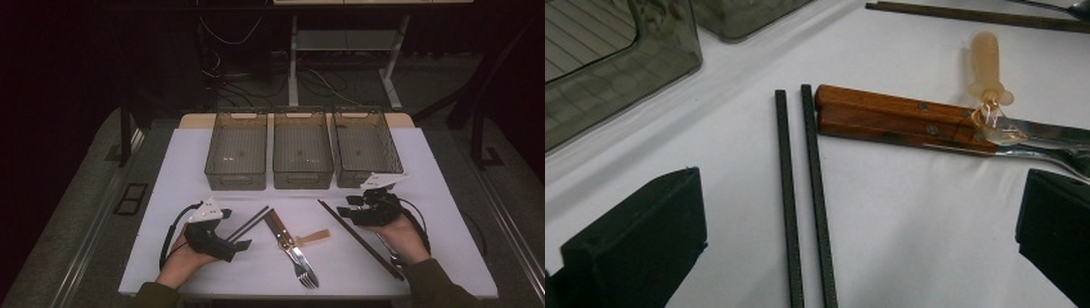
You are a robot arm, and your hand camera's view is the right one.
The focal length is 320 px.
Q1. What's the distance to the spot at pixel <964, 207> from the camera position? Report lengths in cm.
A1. ~15.6 centimeters.

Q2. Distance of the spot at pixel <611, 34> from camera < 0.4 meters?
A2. Yes.

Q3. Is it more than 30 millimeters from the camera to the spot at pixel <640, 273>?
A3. Yes.

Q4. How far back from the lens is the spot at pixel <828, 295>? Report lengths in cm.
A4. ~12.2 centimeters.

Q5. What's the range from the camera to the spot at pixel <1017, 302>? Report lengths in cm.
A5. ~12.9 centimeters.

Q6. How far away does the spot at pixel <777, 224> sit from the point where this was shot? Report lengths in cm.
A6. ~14.1 centimeters.

